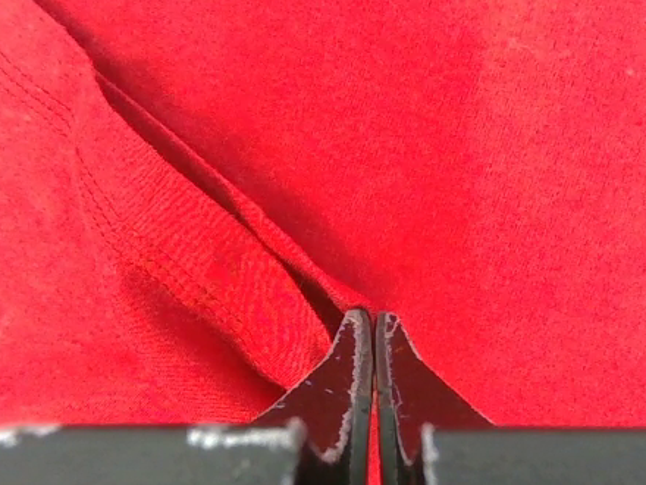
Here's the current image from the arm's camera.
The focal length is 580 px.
Point (380, 369) nearer to the lens than point (438, 309)? True or false?

True

9.6 centimeters: is point (590, 140) farther than that from the camera? True or false?

True

How much distance lies between point (588, 137) and point (380, 369), point to point?

Around 9.8 centimeters

What is the Euclidean distance between point (212, 344) and point (590, 140)?

Around 12.0 centimeters

